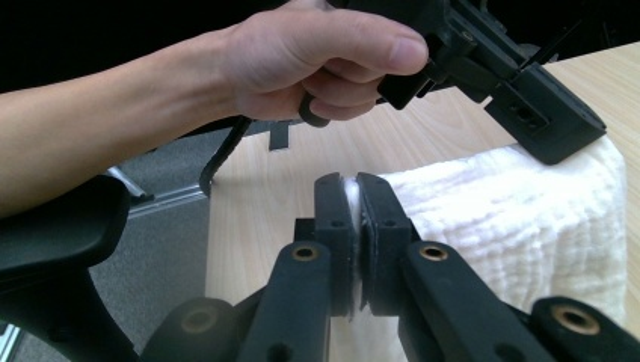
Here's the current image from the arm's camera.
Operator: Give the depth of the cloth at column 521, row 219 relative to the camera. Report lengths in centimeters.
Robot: 11.5
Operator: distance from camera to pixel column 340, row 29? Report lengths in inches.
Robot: 5.3
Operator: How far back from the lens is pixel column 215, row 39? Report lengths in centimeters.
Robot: 18.1
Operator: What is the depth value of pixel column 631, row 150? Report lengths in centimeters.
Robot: 27.3
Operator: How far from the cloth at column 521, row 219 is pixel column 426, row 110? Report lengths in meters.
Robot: 0.258
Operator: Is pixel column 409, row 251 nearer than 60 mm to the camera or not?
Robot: no
